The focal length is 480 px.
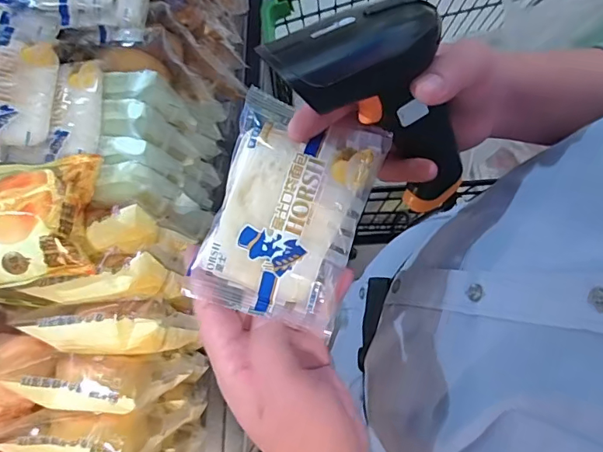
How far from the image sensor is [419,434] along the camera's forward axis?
30.4cm

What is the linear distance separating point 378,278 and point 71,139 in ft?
0.969

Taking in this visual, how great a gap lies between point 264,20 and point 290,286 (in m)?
0.629

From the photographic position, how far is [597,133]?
0.304 meters

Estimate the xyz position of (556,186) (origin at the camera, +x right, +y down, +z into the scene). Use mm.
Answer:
(165, -26, 305)

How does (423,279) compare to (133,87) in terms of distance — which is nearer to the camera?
(423,279)

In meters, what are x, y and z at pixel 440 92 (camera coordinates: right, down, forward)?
(0.075, -0.072, 0.257)

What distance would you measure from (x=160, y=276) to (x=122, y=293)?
1.30 inches

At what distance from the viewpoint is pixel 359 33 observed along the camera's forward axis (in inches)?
9.96

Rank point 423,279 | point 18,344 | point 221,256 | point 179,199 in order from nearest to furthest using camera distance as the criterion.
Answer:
1. point 221,256
2. point 423,279
3. point 18,344
4. point 179,199

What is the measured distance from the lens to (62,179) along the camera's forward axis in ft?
1.264

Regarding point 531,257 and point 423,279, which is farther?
point 423,279

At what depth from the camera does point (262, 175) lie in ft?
0.924

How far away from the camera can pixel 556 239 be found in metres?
0.271

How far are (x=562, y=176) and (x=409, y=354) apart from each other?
0.155 m

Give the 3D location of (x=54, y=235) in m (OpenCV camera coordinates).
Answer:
(-0.185, 0.007, 0.364)

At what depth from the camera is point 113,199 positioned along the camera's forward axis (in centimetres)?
42.2

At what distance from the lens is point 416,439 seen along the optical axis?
0.307 metres

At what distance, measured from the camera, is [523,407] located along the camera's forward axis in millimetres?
243

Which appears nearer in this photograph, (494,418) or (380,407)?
(494,418)

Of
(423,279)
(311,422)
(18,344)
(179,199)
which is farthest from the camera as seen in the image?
(179,199)

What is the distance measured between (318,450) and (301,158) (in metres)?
0.160

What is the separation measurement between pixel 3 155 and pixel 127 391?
0.736ft
